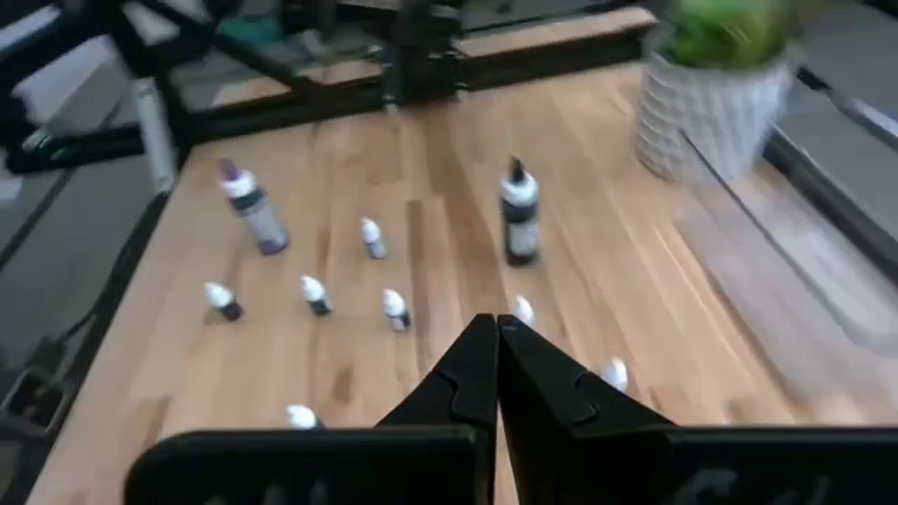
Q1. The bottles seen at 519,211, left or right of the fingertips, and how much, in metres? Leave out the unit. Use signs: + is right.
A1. 0.047

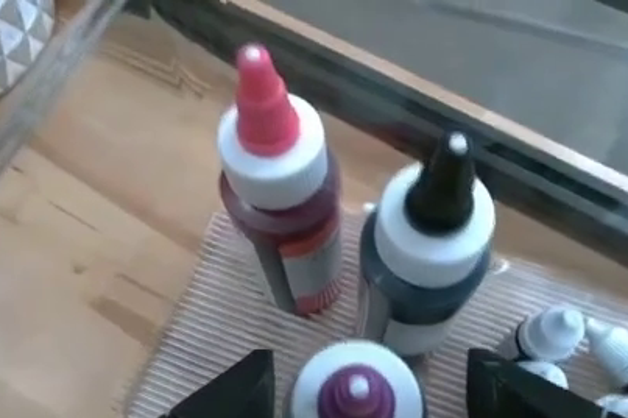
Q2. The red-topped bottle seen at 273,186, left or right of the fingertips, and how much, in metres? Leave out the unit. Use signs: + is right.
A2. -0.023

